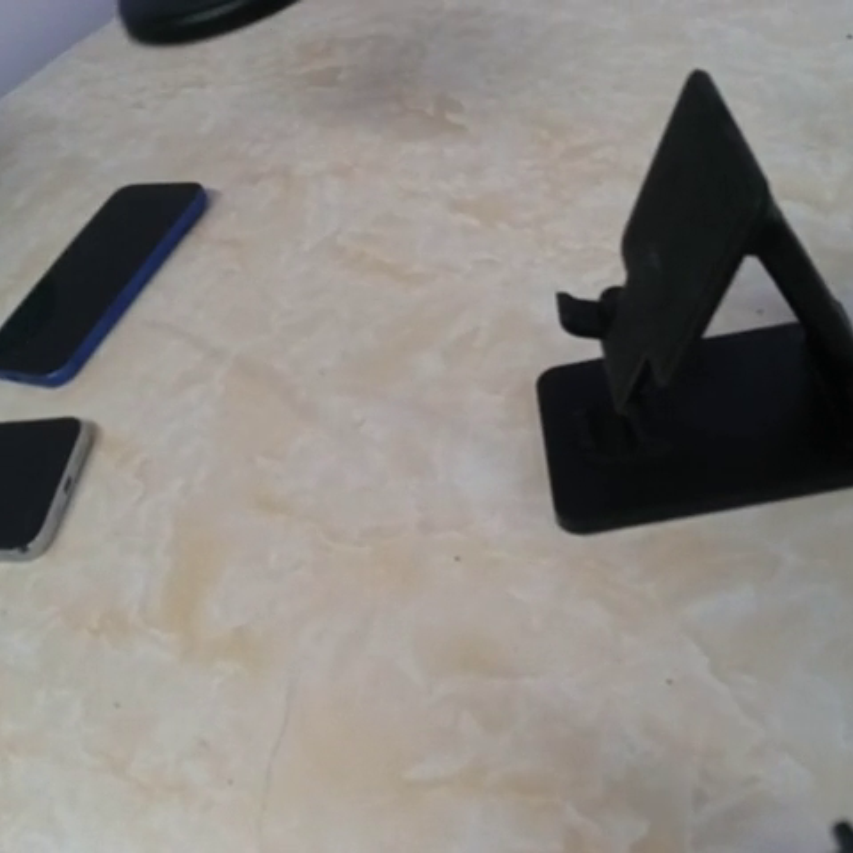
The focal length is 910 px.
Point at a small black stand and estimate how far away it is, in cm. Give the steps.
Position in the image: (773, 413)
Endpoints: (665, 131), (732, 508)
Size in pixels = √((732 - 665)² + (508 - 131)²) = 383 px
Real size ≈ 11.9 cm
Distance from the camera = focal length · real size / size in pixels = 910 · 11.9 / 383 = 28.3 cm
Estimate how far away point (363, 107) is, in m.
0.519
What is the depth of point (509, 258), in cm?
39.1
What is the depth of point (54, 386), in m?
0.420
